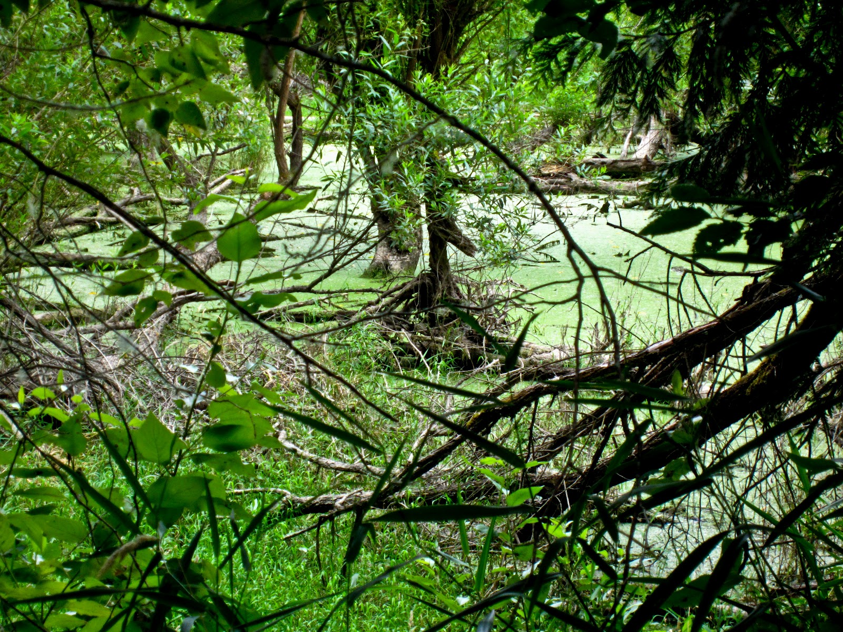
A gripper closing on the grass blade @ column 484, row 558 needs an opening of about 1.1 centimeters.
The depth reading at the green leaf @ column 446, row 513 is 83.8 centimeters.
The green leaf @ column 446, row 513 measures 1.5 centimeters across.
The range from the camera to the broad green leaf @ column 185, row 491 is 97.7 centimeters.
